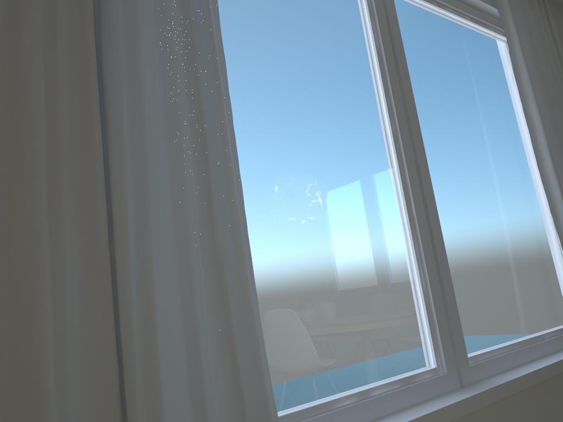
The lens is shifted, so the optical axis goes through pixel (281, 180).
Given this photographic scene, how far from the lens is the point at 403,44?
7.66ft

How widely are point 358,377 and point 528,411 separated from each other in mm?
882

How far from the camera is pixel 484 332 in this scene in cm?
211

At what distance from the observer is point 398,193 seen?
6.58 feet

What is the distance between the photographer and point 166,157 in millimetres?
1196

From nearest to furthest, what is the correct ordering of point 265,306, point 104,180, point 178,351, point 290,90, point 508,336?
point 178,351
point 104,180
point 265,306
point 290,90
point 508,336

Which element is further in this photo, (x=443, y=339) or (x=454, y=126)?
(x=454, y=126)

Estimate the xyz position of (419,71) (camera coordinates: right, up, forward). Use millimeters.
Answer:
(671, 527, 2361)

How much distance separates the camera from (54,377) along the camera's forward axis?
0.92 m

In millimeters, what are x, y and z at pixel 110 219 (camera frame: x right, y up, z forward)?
(-396, -91, 1126)

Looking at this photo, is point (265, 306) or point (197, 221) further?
point (265, 306)

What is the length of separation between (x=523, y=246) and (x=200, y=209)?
197 cm

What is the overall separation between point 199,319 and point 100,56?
0.69 meters

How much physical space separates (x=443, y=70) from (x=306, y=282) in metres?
1.49

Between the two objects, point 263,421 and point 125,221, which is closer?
point 125,221

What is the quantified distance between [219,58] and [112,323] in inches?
32.7

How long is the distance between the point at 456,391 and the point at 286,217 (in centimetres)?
94

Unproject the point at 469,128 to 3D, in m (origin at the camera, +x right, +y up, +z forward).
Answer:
(0.97, 0.27, 2.50)

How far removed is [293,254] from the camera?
1.59 m

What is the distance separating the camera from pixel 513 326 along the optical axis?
225 cm

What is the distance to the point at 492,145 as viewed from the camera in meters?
2.60

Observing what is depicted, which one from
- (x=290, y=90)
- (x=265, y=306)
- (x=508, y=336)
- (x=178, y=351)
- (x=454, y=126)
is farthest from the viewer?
(x=454, y=126)

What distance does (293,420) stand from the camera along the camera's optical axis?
141cm
